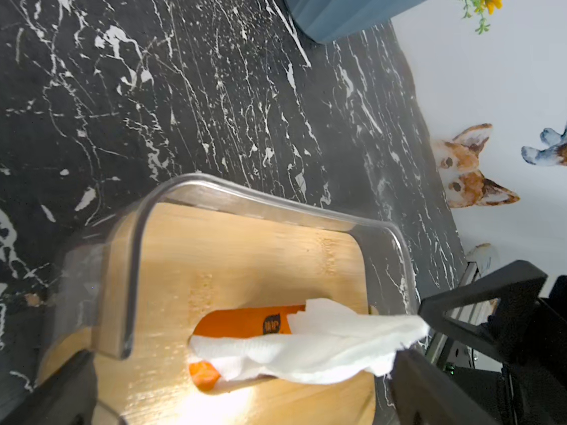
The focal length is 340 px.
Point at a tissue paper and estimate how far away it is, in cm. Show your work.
Location: (338, 342)
Edges: (189, 341), (416, 341)
Size in the image = 416 - 189 = 227 px
Physical size ~ 9.6 cm
Depth = focal length * physical size / size in the image = 340 * 9.6 / 227 = 14.4 cm
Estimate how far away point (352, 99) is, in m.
0.447
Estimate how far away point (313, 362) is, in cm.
13.6
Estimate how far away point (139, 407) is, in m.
0.112
